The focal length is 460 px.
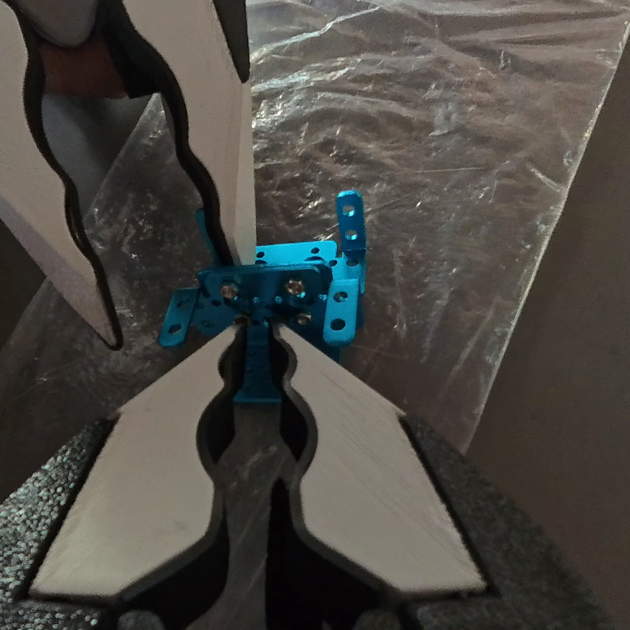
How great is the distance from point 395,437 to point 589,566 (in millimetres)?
90

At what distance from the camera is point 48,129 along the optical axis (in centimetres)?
22.0

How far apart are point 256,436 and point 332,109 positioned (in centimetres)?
14.0

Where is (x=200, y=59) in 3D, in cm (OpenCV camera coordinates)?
(-3.4, -7.0, 13.7)

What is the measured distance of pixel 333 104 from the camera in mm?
208

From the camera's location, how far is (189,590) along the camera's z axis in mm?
64

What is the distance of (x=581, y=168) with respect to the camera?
0.19m

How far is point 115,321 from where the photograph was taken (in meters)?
0.14

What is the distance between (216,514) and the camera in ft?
0.23

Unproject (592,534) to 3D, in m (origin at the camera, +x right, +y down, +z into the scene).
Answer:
(0.079, 0.065, 0.136)

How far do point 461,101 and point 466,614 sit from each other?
192 mm

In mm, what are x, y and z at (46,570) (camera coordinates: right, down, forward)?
(-39, 37, 58)

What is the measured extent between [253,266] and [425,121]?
0.10 m

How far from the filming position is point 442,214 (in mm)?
183

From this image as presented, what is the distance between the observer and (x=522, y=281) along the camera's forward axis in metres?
0.17

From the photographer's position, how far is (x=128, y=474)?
7.5 centimetres
